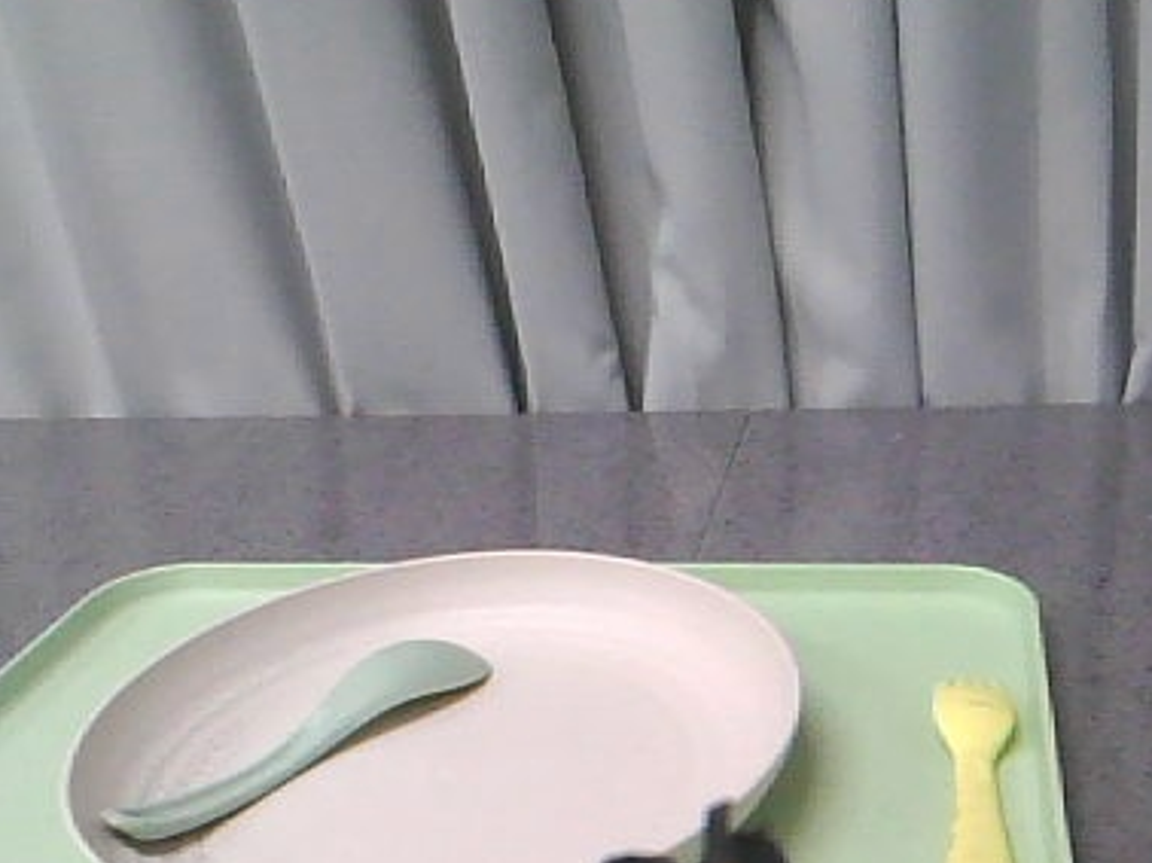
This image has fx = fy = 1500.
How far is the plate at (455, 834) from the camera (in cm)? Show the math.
True size ~ 21.6 cm
Edge pixels: (68, 821), (796, 700)
Size in the image = sqrt((796 - 68)**2 + (821 - 700)**2) = 738 px
Depth = focal length * true size / size in the image = 1500 * 21.6 / 738 = 43.9 cm
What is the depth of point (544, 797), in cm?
46.7
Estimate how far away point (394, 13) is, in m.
0.749
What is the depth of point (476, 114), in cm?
76.4
